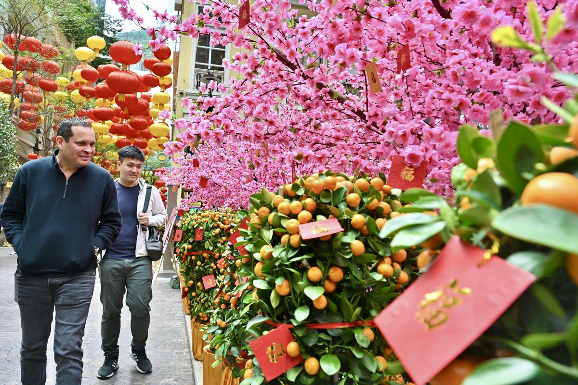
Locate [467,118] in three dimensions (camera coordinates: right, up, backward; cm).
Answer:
(107, 44, -272)

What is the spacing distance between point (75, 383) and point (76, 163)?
151 centimetres

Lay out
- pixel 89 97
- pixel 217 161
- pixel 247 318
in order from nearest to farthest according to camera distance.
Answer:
1. pixel 247 318
2. pixel 217 161
3. pixel 89 97

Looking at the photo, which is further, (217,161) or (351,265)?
(217,161)

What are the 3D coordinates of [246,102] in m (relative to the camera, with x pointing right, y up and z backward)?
(-0.38, 0.81, -4.08)

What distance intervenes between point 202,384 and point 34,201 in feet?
7.25

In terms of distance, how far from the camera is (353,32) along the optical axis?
9.71 feet

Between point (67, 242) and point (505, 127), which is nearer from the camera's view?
point (505, 127)

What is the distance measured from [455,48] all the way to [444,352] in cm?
238

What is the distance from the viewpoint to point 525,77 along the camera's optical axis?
1.92 metres

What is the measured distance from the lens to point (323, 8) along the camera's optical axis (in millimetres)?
3412

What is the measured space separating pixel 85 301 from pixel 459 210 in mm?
3062

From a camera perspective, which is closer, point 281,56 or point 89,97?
point 281,56

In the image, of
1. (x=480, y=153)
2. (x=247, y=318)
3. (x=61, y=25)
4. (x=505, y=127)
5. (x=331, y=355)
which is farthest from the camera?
(x=61, y=25)

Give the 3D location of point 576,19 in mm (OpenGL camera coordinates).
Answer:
(858, 516, -1355)

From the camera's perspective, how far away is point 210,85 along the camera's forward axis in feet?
17.0

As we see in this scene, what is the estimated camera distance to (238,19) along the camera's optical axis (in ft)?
12.7

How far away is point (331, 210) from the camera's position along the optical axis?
1822mm

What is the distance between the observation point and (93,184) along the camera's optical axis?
11.2 feet

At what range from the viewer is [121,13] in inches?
179

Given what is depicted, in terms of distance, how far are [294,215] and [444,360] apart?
50.1 inches

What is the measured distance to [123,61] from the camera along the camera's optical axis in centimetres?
1060

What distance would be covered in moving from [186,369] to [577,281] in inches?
190
